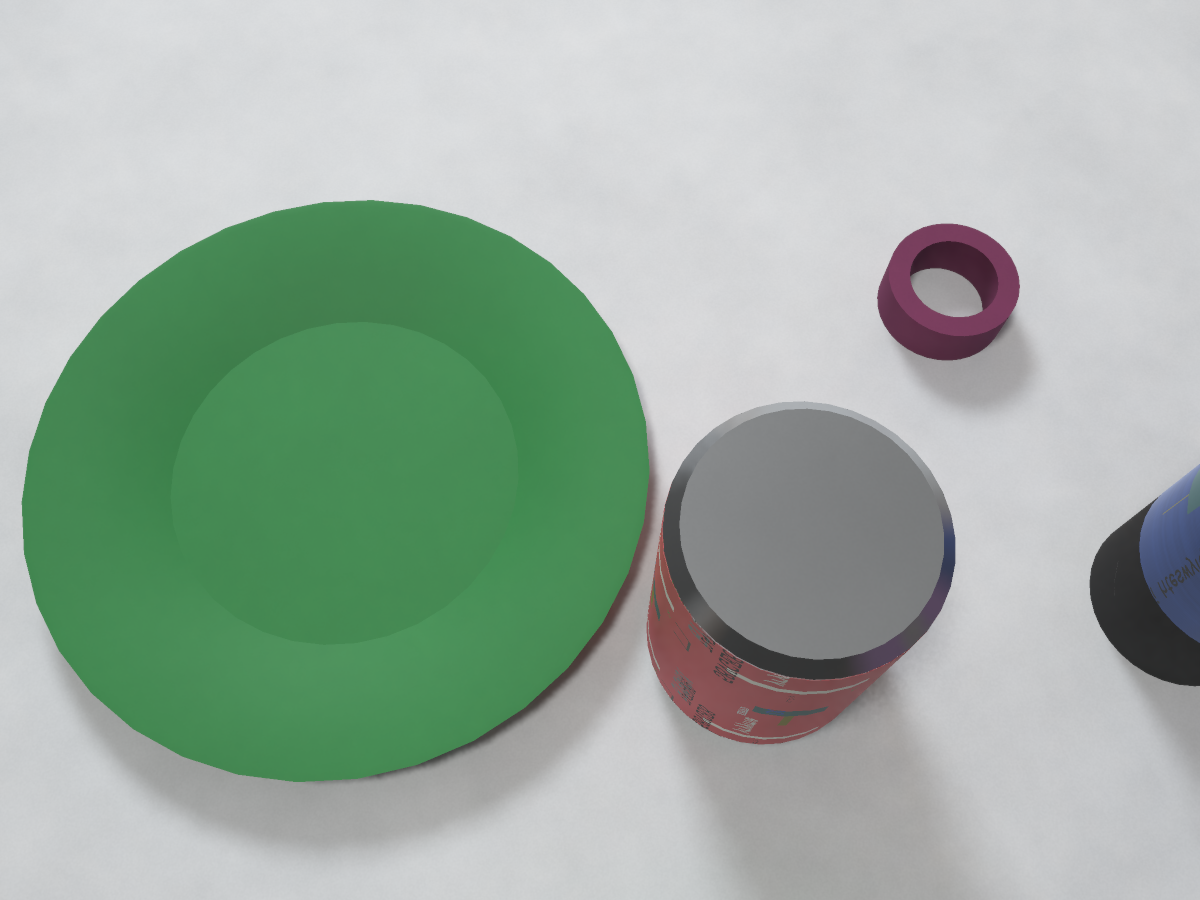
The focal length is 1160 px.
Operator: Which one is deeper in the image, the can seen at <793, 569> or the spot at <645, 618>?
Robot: spot at <645, 618>
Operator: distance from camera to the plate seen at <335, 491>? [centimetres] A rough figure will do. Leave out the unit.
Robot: 41
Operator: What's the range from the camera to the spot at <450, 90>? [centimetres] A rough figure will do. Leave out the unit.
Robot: 48
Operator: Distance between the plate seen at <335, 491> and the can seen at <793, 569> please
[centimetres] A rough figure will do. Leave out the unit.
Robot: 19
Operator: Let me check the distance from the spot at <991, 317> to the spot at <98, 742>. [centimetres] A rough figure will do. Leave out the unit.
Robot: 34
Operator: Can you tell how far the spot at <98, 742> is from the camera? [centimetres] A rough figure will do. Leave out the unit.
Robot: 38
